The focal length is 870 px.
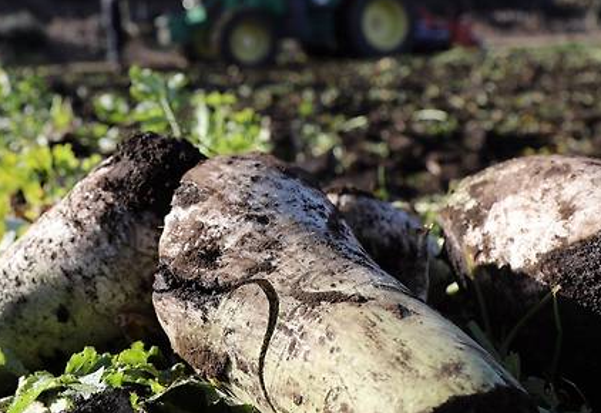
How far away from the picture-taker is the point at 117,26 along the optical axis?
1563 cm

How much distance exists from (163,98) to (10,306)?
0.92 m

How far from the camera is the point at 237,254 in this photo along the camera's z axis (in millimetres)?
1626

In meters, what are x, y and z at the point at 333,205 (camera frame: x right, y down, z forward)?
(0.07, 0.00, 1.83)

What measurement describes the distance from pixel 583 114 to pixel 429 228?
17.2 ft

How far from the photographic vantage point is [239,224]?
5.46 ft

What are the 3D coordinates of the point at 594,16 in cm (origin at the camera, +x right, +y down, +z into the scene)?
(1246, -805, 3632)

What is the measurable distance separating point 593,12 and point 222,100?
122 feet

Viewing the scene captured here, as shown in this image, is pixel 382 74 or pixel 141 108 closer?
pixel 141 108

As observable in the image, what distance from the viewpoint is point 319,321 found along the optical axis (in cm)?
143

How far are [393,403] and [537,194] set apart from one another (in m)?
0.80

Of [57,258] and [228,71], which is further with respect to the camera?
[228,71]

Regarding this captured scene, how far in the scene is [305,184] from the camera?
1838 millimetres

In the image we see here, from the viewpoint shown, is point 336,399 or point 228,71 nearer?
point 336,399

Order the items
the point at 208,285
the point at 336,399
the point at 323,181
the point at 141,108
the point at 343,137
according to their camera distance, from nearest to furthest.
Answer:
the point at 336,399
the point at 208,285
the point at 141,108
the point at 323,181
the point at 343,137

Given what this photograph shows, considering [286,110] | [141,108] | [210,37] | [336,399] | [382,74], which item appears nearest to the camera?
[336,399]

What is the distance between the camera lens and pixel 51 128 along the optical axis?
370 centimetres

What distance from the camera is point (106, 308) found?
6.00 ft

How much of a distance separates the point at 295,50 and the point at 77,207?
21.7 m

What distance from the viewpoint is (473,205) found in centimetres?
204

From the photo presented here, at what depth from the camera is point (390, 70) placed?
36.2 feet

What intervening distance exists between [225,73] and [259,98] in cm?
399

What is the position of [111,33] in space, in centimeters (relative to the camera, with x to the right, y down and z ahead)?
(-342, -313, 1555)
